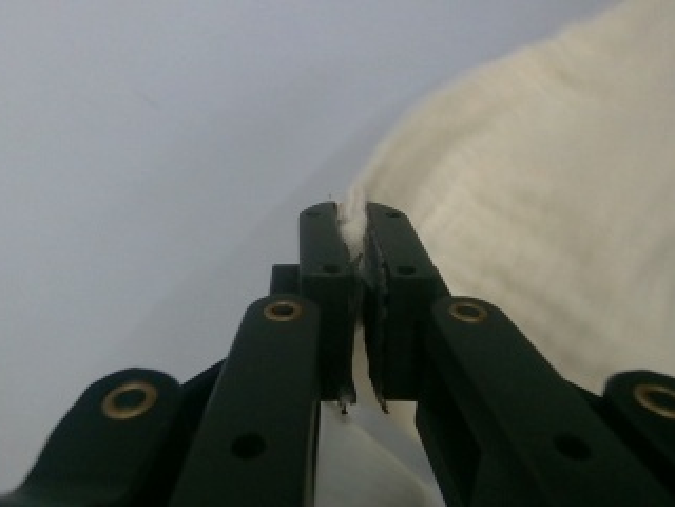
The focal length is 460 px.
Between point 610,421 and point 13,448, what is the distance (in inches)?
5.72

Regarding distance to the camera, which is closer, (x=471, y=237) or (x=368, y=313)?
(x=368, y=313)

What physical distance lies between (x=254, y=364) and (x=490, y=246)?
0.356 ft

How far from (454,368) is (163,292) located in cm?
10.4

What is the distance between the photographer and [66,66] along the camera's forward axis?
17.8cm

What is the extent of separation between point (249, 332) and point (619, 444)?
0.163 feet

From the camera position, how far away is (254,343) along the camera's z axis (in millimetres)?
68

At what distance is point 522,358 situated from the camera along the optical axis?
66mm

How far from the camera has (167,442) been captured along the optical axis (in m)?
0.055

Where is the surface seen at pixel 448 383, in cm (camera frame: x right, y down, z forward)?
(1.6, 1.9, 6.8)

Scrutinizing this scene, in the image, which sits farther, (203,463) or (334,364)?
(334,364)

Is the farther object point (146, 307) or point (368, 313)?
point (146, 307)

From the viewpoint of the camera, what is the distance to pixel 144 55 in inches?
7.16

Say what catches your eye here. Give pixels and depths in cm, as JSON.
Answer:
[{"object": "towel", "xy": [589, 191], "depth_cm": 16.4}]

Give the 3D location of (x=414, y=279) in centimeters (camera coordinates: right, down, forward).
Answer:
(1.4, 0.5, 8.2)

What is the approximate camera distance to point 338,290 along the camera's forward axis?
0.275ft

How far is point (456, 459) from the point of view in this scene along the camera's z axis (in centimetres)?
7.1

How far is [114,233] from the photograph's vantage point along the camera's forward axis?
0.492 feet
